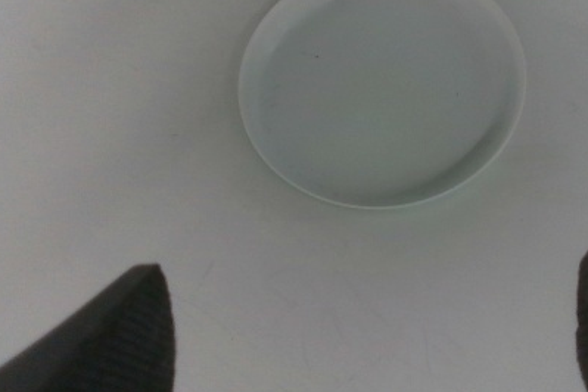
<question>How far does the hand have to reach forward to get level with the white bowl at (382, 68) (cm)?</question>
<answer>34.7 cm or so.</answer>
